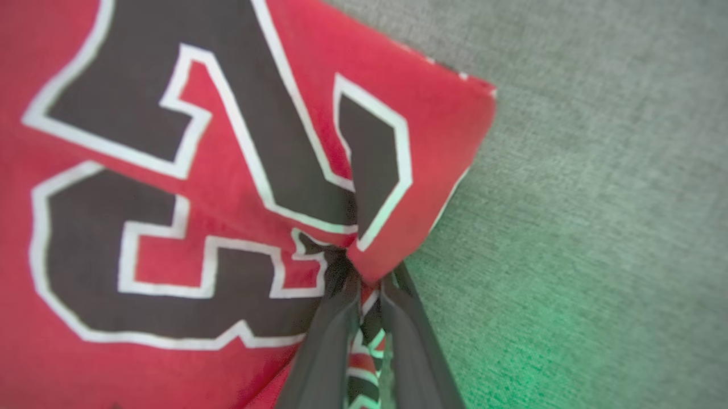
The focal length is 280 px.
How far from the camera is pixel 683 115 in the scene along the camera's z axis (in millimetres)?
73
